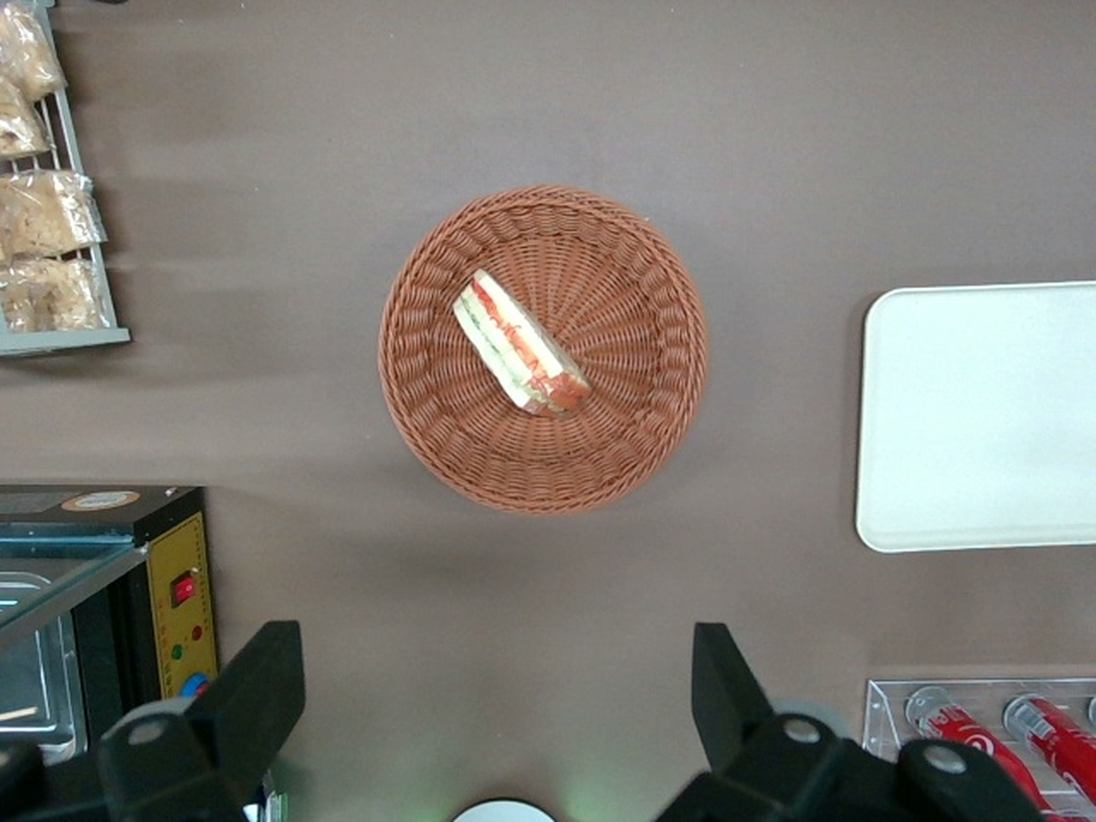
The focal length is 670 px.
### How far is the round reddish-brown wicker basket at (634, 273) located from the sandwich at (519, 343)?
14.3 centimeters

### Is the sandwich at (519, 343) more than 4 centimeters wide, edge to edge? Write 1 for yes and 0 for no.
1

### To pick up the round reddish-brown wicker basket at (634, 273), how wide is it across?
29.2 centimeters

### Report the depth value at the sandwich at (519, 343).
54.4 centimeters

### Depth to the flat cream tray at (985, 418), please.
65.8 centimeters

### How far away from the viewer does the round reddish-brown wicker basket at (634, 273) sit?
61.2 centimeters

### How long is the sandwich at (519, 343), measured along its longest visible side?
14.7 centimeters

